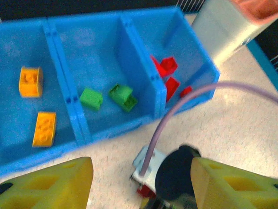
* **claw tip to the blue tray near (70, 104) distance:** 202 mm
